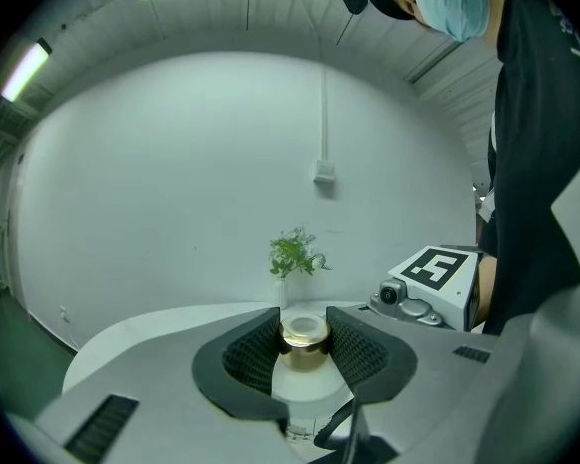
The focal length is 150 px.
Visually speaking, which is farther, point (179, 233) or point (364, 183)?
point (364, 183)

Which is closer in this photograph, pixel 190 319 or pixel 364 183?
pixel 190 319

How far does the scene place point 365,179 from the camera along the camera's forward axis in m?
0.74

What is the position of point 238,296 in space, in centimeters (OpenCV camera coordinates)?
(-22.7, 27.9, 61.5)

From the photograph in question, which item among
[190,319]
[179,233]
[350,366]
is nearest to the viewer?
[350,366]

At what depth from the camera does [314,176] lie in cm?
68.1

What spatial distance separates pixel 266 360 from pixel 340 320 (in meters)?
0.06

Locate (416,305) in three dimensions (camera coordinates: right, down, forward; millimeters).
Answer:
(114, 67, 102)

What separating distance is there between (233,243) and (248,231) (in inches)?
3.19

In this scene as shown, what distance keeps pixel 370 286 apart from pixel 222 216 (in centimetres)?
82.3

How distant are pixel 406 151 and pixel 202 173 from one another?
126.1 centimetres

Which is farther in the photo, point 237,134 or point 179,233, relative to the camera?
point 237,134

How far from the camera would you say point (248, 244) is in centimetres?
63.3

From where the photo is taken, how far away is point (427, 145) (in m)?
0.88

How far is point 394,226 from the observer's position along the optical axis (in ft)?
2.54

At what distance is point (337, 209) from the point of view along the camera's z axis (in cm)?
71.0

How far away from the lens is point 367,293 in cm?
73.0

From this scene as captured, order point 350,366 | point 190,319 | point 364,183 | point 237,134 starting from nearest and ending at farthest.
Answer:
point 350,366 < point 190,319 < point 237,134 < point 364,183

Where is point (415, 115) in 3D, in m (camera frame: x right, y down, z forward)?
(1.079, -1.053, 0.880)

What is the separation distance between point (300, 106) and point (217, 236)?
794 millimetres

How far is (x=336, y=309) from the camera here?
3.88 inches

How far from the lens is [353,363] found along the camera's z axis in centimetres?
6.9

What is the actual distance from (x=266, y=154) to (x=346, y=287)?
0.76 metres
